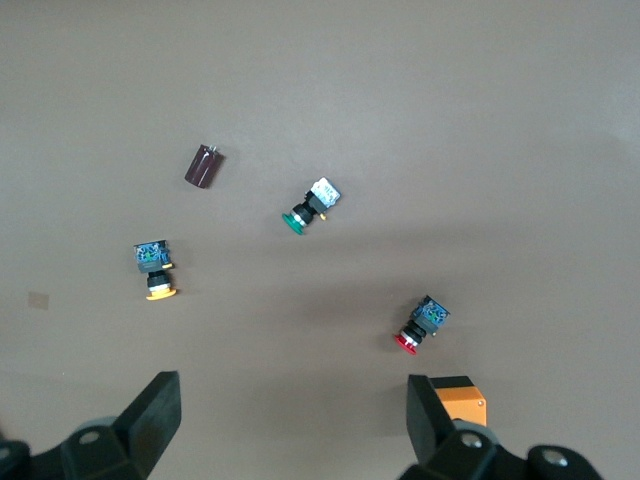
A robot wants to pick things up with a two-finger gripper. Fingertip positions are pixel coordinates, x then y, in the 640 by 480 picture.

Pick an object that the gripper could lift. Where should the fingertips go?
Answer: [[189, 157], [222, 176]]

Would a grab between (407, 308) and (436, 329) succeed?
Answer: Yes

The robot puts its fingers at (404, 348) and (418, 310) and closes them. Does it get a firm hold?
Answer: No

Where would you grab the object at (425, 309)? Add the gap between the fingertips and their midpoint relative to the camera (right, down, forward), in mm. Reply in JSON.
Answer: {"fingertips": [[396, 344], [443, 300]], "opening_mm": 90, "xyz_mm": [136, 113, 541]}

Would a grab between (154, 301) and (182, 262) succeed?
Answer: Yes

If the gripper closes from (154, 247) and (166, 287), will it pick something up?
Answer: No

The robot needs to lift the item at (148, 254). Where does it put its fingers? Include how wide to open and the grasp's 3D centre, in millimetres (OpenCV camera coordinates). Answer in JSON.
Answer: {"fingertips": [[134, 273], [185, 255]], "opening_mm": 79, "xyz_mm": [-227, 32, 537]}

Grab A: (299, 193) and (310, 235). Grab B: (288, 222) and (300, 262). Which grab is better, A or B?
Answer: A

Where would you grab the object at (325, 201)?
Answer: [[297, 191], [329, 224]]

